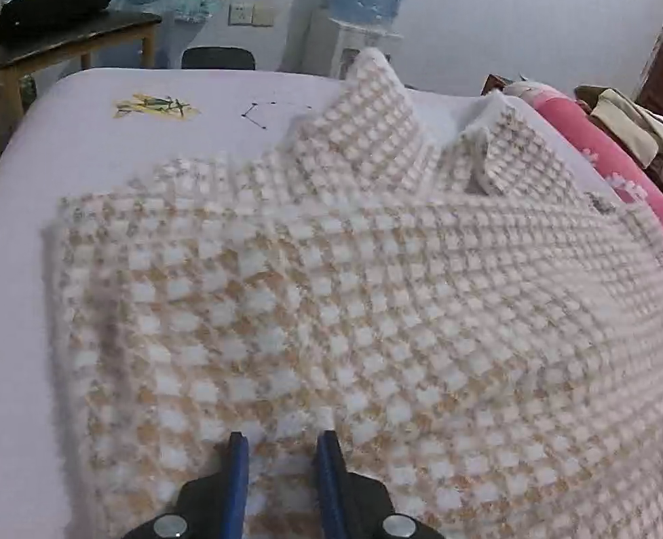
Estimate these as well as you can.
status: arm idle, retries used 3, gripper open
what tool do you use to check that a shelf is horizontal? a spirit level
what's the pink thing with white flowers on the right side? It looks like folded or rolled bedding.
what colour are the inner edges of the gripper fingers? They are blue.
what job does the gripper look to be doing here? folding or spreading a garment
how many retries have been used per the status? 3 retries
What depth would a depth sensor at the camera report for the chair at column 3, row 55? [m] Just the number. 0.566
